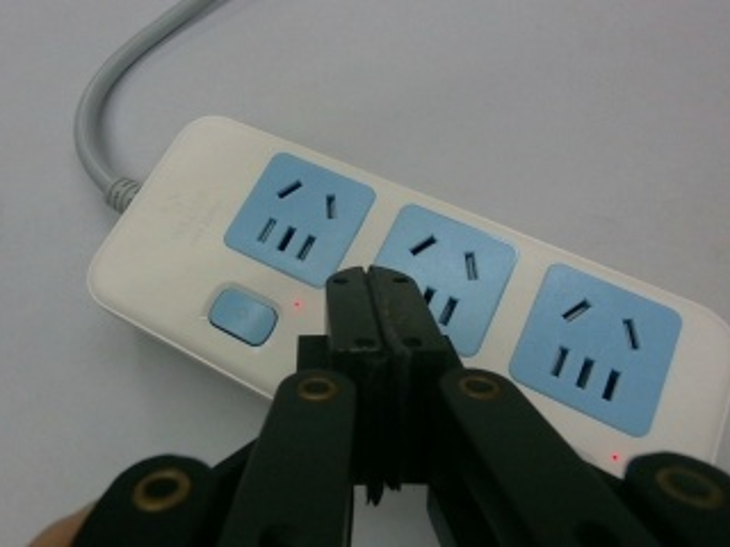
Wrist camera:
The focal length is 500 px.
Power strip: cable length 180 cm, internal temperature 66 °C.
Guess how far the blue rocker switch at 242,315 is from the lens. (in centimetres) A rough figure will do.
13 cm
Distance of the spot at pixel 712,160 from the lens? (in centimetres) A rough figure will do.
18 cm
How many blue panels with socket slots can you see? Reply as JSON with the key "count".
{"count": 3}
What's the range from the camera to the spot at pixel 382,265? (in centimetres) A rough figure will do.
14 cm
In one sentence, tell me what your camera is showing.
A white power strip with blue outlet panels lies on a pale surface, with my closed black gripper in front of it.
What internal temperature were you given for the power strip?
66 °C
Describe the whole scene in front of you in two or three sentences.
A white power strip lies at an angle on a plain, pale surface, with a grey cable curving away from its left end. It has blue socket panels, a blue switch and small red lights. My black gripper reaches in from the bottom with its jaws closed, hiding part of the strip.
